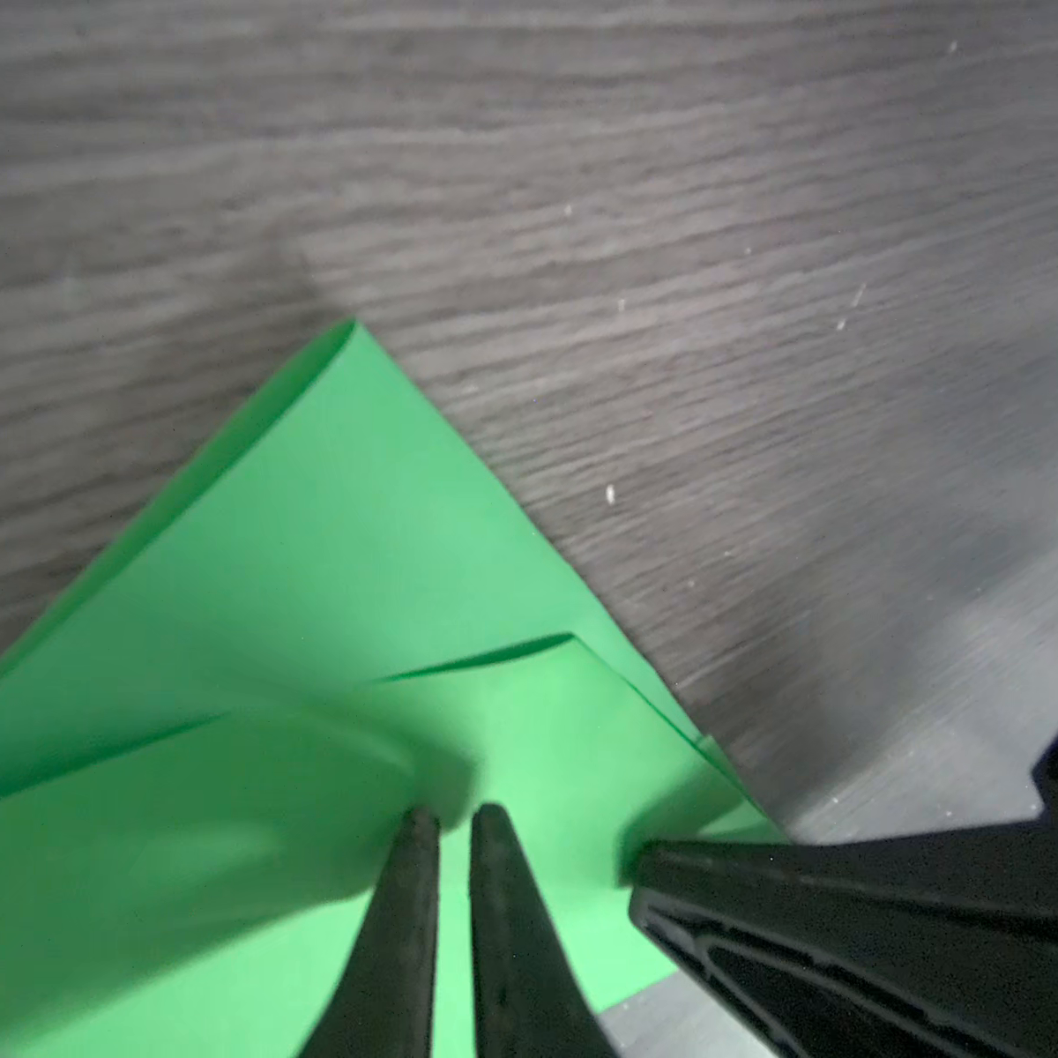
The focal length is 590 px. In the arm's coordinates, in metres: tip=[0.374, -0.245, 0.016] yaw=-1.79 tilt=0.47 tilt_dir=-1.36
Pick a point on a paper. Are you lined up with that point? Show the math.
Paper: pixel (102, 875)
Spot straight below the gripper: (432, 827)
Error right in the picture ≈ -0.046 m
Error up in the picture ≈ 0.013 m (measured in the arm's xy plane; from this camera angle, the point appears below the landing spot)
Picture right, in the arm's axes = (cos(yaw), sin(yaw)) = (cos(-1.79), sin(-1.79)) = (-0.217, -0.976)
Picture up, in the arm's axes = (-sin(yaw), cos(yaw)) = (0.976, -0.217)
Move = error right × picture right + error up × picture up = -0.046 × (-0.217, -0.976) + 0.013 × (0.976, -0.217) = (0.023, 0.042) m
Goal = tip + move = (0.374, -0.245) + (0.023, 0.042) = (0.397, -0.203) m
Length of the move = √(0.023² + 0.042²) = 0.048 m
Lined up (within 0.02 m)? 0.048 ≥ 0.02, so no
